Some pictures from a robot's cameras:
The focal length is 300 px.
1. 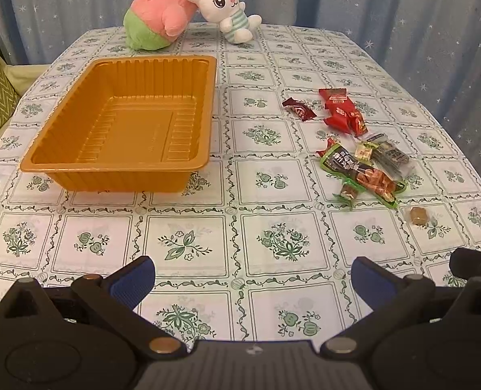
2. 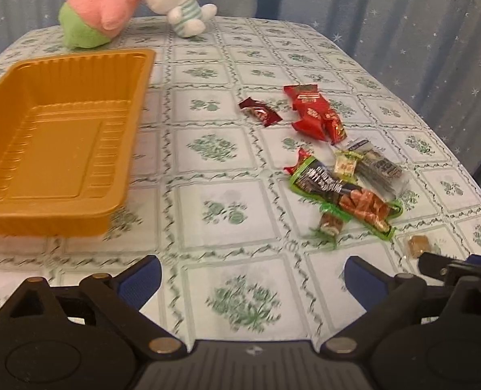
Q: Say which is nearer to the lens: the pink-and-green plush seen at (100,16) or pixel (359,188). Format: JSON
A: {"answer": "pixel (359,188)"}
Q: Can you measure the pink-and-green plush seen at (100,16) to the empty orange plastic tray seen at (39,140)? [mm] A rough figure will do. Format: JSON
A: {"answer_mm": 260}
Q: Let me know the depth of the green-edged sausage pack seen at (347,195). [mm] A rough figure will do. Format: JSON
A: {"answer_mm": 266}
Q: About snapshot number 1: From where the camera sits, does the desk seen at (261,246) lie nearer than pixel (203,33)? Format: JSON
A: {"answer": true}
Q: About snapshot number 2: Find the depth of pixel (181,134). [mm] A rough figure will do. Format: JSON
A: {"answer_mm": 328}
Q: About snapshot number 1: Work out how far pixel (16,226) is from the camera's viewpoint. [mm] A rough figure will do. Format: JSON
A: {"answer_mm": 281}
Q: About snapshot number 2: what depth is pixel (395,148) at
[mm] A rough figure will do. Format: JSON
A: {"answer_mm": 365}
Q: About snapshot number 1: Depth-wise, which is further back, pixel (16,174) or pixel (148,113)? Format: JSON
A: {"answer": "pixel (148,113)"}
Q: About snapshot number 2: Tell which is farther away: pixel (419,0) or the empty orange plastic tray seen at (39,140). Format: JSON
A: {"answer": "pixel (419,0)"}
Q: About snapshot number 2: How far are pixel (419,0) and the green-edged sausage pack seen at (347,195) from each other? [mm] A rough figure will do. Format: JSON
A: {"answer_mm": 799}
